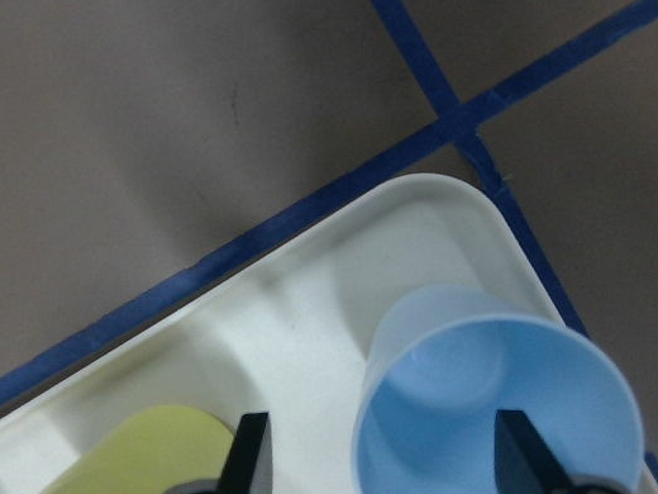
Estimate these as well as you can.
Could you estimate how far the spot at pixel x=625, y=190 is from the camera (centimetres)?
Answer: 22.8 centimetres
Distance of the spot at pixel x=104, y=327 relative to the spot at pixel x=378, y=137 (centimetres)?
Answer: 13.2 centimetres
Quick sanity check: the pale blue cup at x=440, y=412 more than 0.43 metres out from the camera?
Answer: No
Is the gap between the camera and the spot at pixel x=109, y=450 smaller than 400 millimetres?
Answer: Yes
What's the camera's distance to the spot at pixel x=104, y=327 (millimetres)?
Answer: 236 millimetres
